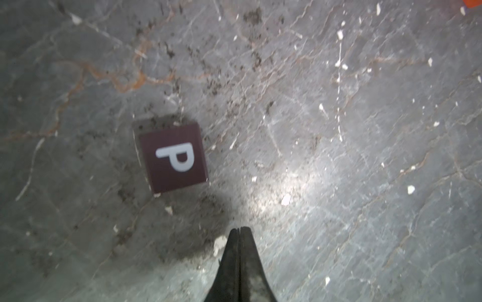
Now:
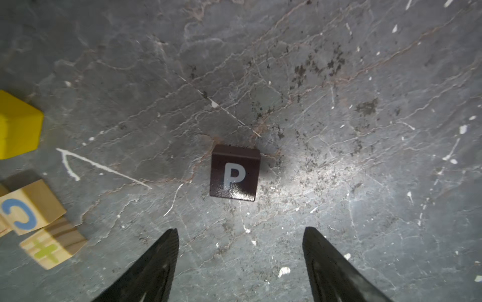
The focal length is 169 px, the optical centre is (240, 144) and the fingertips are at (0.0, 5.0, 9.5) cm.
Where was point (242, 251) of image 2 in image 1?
[155, 230]
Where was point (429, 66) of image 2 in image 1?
out of view
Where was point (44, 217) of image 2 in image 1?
out of view
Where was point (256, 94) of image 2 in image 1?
[130, 5]
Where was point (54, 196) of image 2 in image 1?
out of view
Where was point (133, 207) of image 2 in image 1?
out of view
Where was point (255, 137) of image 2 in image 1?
[139, 58]
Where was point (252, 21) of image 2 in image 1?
out of view
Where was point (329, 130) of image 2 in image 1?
[223, 44]
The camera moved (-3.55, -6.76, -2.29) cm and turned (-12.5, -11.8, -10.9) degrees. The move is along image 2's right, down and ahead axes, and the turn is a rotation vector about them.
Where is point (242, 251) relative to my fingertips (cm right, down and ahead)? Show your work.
Same point in image 1: (155, 230)
Lens distortion: small
Without the rotation = (155, 230) rotated by (12.5, 11.8, 10.9) degrees = (190, 171)
Shift in y = 171 - 251 = -80 px
Pixels from centre = 171 - 144 = 27 px
Depth = (focal length × move down - pixels from centre × move ahead) / shift = (169 × (-6.76) - 27 × (-2.29)) / (-80) = (-1142.44 - (-61.83)) / (-80) = -1080.61 / (-80) = 13.5 cm
Right of the camera ≈ 0.1 cm
Down from the camera ≈ 8.1 cm
From the fingertips = (right, down, depth) - fingertips = (0.1, 8.1, 13.5) - (0.0, 5.0, 9.5) = (0.1, 3.1, 4.0) cm
Is that point where the fingertips would close? no
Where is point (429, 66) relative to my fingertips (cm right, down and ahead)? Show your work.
Same point in image 1: out of view, so can't triangulate
Estimated depth ≈ 9.6 cm
Right of the camera ≈ 10.8 cm
Down from the camera ≈ -4.1 cm
From the fingertips = (right, down, depth) - fingertips = (10.8, -4.1, 9.6) - (0.0, 5.0, 9.5) = (10.8, -9.1, 0.1) cm
Is that point where the fingertips would close? no
